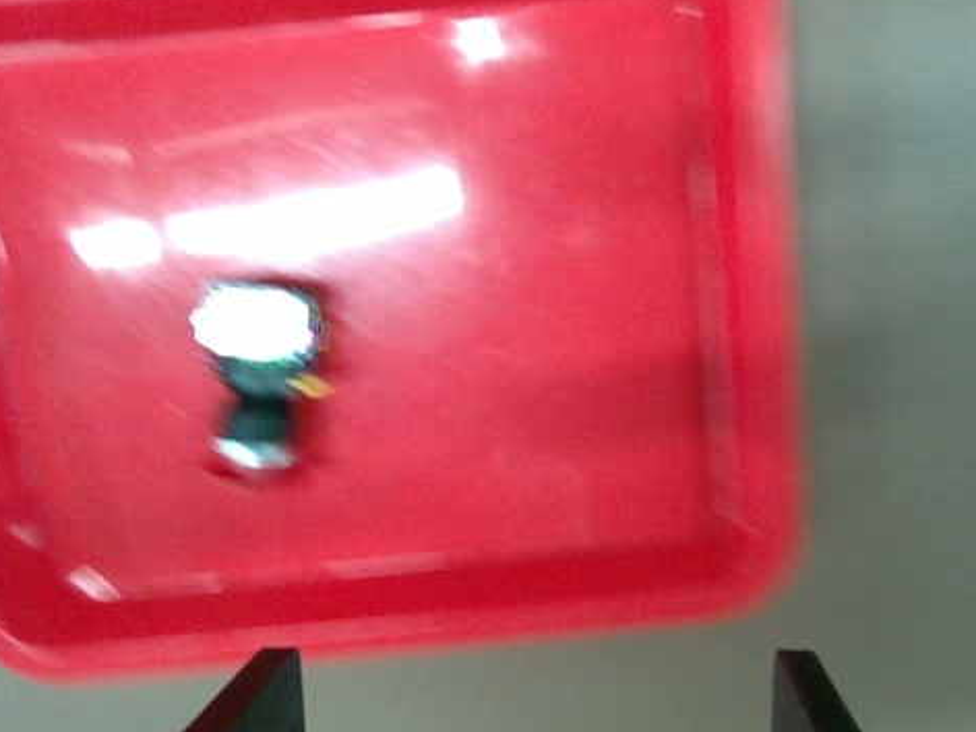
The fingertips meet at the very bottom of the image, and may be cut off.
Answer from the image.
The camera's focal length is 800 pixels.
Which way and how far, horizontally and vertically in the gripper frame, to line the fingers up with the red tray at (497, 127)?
Left by 2.5 cm and up by 15.1 cm
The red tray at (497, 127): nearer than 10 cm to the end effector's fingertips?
No
